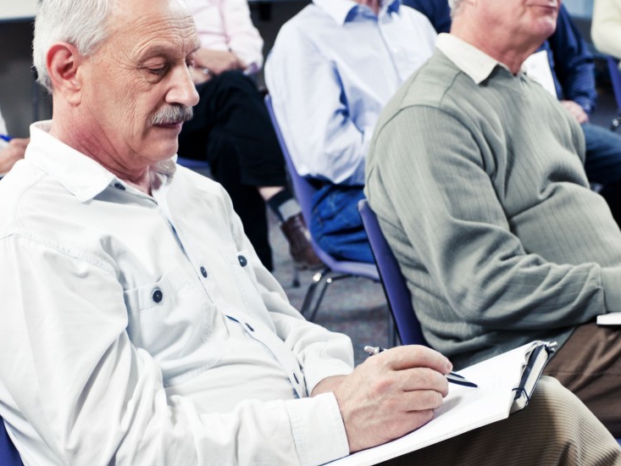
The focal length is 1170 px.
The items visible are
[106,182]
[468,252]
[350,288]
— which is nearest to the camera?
[106,182]

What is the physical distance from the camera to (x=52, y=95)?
1.40 metres

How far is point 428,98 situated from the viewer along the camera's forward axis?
189 cm

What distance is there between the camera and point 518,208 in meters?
1.94

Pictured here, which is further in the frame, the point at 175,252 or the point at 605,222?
the point at 605,222

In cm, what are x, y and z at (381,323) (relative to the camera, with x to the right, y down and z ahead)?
(21, 27, 350)

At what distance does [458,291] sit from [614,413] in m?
0.29

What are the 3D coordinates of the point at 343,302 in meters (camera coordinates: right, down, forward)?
(0.10, 0.22, 3.73)

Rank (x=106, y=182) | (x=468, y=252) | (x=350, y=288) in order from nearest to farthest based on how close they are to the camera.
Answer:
(x=106, y=182) → (x=468, y=252) → (x=350, y=288)

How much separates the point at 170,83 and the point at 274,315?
0.38 metres

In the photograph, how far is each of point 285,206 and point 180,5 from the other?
2441mm

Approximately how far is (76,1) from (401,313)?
0.83 metres

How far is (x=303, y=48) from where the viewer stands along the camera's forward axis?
121 inches

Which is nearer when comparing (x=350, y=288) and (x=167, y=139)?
(x=167, y=139)

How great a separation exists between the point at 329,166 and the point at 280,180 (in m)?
0.97

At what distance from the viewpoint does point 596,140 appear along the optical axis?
3530 mm

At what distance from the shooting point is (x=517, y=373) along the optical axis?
1256 mm

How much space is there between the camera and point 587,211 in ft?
6.49

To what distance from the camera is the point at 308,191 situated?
113 inches

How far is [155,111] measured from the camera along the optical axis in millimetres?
1353

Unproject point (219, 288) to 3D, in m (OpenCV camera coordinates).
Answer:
(-0.11, 0.07, 1.42)

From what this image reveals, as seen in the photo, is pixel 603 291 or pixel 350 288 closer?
pixel 603 291

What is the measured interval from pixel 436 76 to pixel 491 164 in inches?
7.5
